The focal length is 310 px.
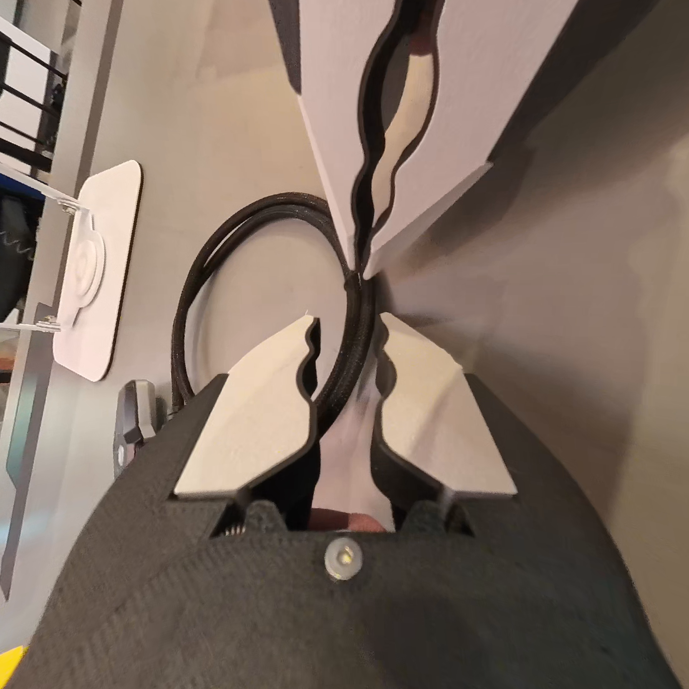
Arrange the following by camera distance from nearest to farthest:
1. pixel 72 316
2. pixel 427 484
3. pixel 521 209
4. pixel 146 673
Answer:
pixel 146 673 → pixel 427 484 → pixel 521 209 → pixel 72 316

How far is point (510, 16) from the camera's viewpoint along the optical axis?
6.3 cm

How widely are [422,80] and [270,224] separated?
0.360 ft

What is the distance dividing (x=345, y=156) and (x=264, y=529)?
0.10 metres

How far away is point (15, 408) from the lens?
0.47 m

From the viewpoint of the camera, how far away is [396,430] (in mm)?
75

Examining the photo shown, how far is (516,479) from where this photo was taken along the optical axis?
0.210ft

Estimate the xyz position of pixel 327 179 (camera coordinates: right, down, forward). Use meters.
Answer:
(-0.006, -0.056, 0.104)

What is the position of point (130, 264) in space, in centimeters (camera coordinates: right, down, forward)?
(-20.7, -7.7, 30.2)

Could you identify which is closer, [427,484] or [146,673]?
[146,673]

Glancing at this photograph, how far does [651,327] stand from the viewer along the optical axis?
0.311ft

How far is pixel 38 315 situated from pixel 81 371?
0.711ft

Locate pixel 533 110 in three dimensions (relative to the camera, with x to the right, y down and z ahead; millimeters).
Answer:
(45, -56, 73)

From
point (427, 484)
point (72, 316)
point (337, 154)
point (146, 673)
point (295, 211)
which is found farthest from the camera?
point (72, 316)

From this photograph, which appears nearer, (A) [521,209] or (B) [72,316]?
(A) [521,209]

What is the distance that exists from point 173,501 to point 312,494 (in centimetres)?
10.8

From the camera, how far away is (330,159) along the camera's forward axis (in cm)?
9.8

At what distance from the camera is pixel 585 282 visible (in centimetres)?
10.5

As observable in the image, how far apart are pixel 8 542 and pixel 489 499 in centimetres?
65.5

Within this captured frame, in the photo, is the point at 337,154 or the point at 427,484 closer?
the point at 427,484

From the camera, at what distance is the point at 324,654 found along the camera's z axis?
0.131 feet

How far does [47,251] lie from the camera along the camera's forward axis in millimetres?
459

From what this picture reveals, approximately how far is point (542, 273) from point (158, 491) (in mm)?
133
